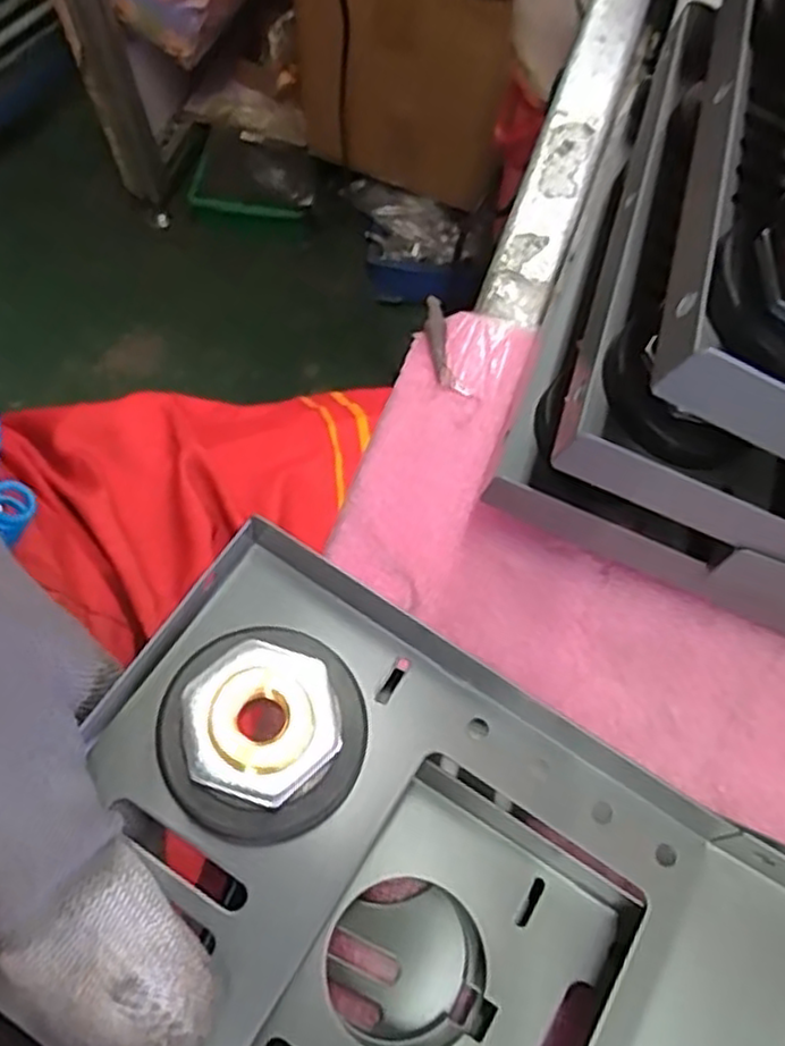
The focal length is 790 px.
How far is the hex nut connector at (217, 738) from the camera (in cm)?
14.2
